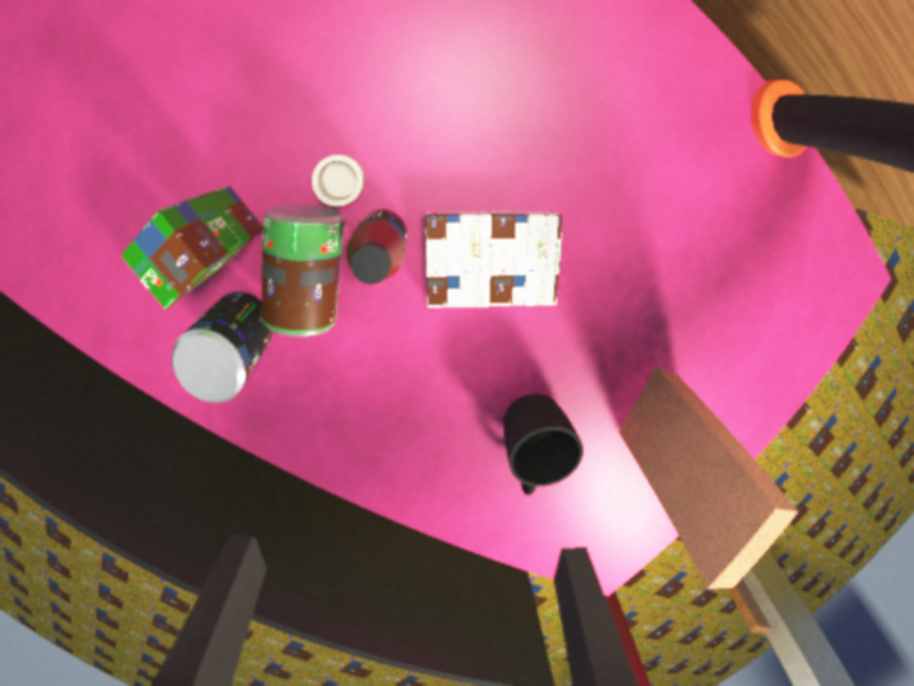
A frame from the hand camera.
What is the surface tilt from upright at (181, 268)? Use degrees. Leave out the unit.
90
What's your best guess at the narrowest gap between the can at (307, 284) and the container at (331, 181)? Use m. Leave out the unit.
0.006
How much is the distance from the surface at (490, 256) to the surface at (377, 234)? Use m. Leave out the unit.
0.127
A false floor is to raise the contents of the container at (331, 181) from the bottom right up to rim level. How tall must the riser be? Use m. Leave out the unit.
0.023
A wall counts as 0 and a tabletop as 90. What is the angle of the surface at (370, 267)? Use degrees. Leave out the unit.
90
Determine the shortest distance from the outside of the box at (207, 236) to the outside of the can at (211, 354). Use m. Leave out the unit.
0.033
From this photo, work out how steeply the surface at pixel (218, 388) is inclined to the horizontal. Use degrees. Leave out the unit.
1
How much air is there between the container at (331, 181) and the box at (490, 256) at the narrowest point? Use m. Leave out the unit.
0.064
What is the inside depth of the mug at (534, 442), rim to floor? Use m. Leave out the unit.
0.072
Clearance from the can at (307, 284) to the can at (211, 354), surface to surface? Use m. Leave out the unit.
0.007
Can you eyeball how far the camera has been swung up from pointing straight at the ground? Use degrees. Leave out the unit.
25
